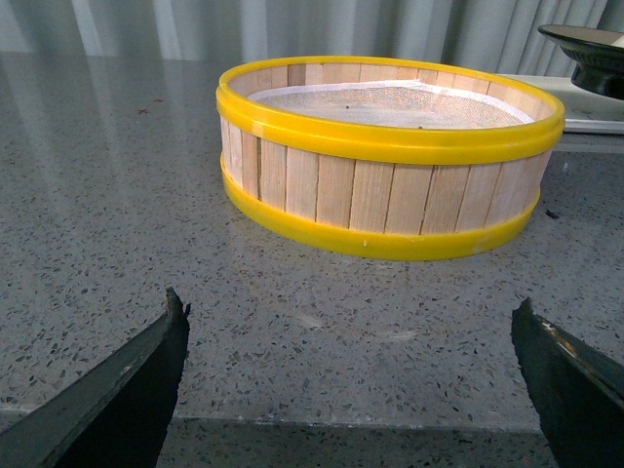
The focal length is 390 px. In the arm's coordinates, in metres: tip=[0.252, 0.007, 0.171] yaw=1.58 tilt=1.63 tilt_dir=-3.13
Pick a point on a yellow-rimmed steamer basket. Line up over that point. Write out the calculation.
Yellow-rimmed steamer basket: at (377, 190)
Where the gripper would land: (336, 436)
Gap right in the picture ≈ 0.022 m
Gap up in the picture ≈ 0.090 m
Picture right, in the arm's axes = (cos(yaw), sin(yaw)) = (cos(1.58), sin(1.58)) = (-0.009, 1.000)
Picture up, in the arm's axes = (-sin(yaw), cos(yaw)) = (-1.000, -0.009)
Move = gap right * picture right + gap up * picture up = 0.022 * (-0.009, 1.000) + 0.090 * (-1.000, -0.009) = (-0.090, 0.021) m
Goal = tip + move = (0.252, 0.007) + (-0.090, 0.021) = (0.162, 0.028) m
Distance to move = sqrt((-0.090)^2 + 0.021^2) = 0.092 m
Lined up to begin with (within 0.02 m)? 0.092 >= 0.02, so no
